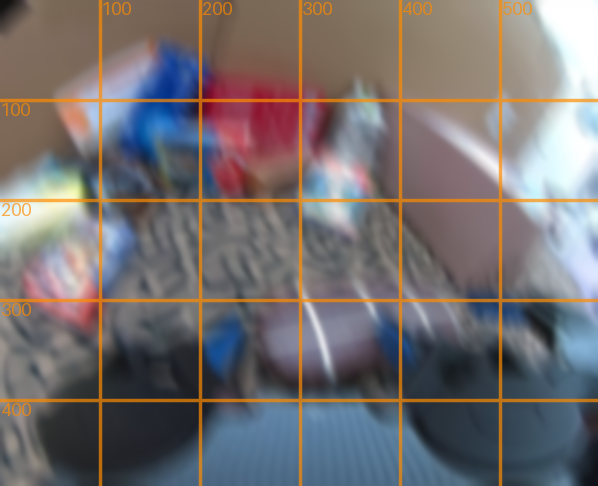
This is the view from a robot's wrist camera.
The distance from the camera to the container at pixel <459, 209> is 266mm.
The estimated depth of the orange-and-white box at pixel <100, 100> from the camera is 177mm.
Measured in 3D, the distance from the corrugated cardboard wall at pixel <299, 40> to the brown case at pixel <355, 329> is 291mm.
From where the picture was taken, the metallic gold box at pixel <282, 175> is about 263mm away.
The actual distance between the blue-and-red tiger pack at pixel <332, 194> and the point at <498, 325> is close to 236mm.
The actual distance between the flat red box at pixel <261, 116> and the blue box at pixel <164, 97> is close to 100mm.
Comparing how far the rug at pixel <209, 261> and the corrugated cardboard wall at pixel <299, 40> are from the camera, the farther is the corrugated cardboard wall.
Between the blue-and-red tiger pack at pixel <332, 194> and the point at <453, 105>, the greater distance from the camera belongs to the point at <453, 105>.
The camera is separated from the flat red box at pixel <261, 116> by 254mm.
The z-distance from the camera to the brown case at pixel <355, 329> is 146mm.
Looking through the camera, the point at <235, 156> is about 233mm away.
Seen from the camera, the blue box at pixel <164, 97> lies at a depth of 202mm.
